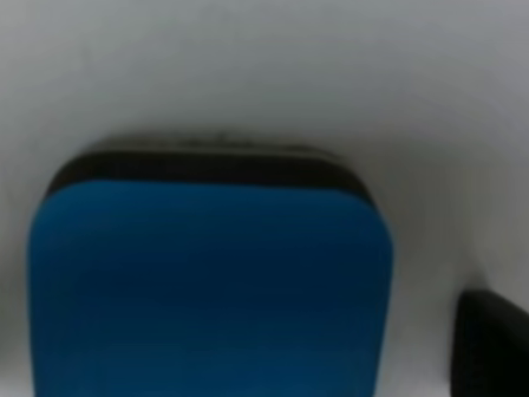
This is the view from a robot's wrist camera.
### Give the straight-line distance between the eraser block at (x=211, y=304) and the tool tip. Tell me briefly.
The distance from the fingertips to the eraser block at (x=211, y=304) is 2.2 cm.

